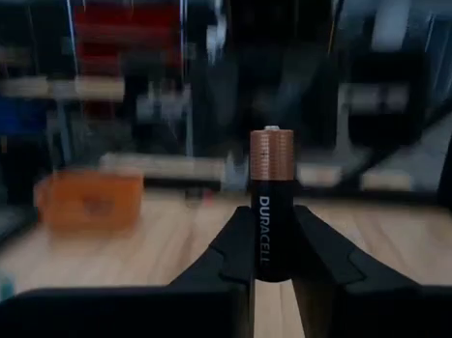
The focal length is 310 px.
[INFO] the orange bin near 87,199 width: 154mm.
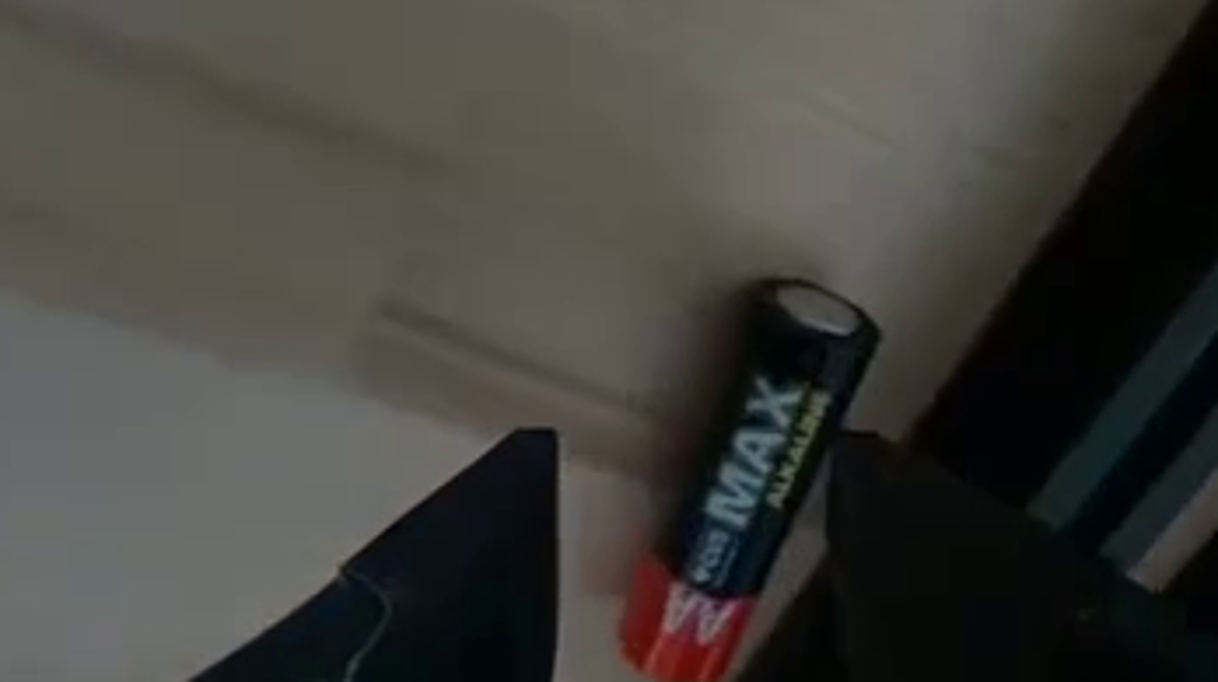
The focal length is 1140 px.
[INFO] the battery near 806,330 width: 12mm.
